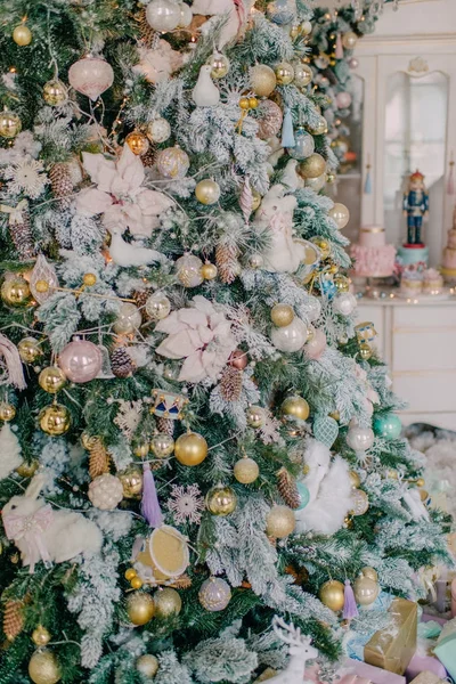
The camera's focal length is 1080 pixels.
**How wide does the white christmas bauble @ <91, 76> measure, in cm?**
8.4 cm

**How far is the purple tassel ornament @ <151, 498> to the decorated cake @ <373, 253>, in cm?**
roughly 193.8 cm

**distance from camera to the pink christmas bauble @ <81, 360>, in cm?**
Around 201.4 cm.

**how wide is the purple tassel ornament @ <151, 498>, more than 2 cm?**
Yep

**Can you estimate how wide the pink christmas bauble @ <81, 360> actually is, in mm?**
I'd estimate 79 mm.

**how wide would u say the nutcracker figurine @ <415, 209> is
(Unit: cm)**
That'd be about 8.7 cm.

